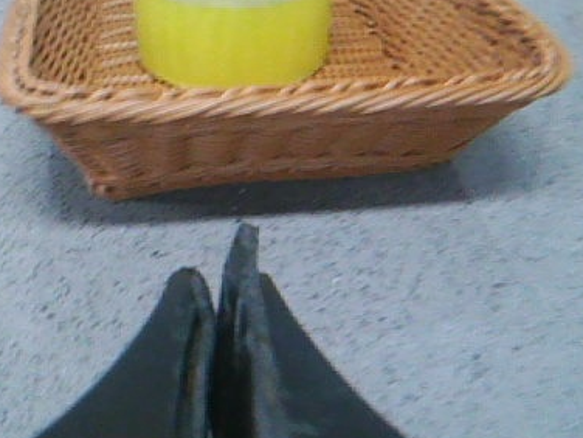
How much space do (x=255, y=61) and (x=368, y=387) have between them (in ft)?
0.605

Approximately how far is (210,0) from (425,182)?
13.6 centimetres

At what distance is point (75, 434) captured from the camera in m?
0.074

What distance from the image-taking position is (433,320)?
0.960 feet

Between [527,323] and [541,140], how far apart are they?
0.136 meters

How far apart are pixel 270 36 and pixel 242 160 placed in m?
0.085

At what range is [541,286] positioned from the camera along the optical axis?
1.019 feet

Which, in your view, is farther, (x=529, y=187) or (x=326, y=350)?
(x=529, y=187)

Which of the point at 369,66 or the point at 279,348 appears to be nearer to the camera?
the point at 279,348

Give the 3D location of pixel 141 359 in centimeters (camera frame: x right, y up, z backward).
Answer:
(-1.8, -1.7, -9.2)

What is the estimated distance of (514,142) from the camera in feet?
1.295

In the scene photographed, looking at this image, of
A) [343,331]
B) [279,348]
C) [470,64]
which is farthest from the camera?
[470,64]

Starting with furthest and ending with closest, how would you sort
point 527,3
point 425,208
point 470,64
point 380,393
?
1. point 527,3
2. point 470,64
3. point 425,208
4. point 380,393

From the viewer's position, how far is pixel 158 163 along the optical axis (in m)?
0.316

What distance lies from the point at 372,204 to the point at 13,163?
0.171 metres

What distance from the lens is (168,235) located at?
1.053ft

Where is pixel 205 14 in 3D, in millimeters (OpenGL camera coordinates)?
(-42, 100, -365)

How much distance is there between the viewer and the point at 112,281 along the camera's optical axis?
298 mm

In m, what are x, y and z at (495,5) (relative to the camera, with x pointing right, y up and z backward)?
(0.098, 0.103, -0.369)

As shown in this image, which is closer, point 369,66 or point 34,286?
point 34,286

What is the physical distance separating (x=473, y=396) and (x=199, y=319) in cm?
18.1

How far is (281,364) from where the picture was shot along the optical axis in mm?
90

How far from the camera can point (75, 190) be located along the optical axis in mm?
342
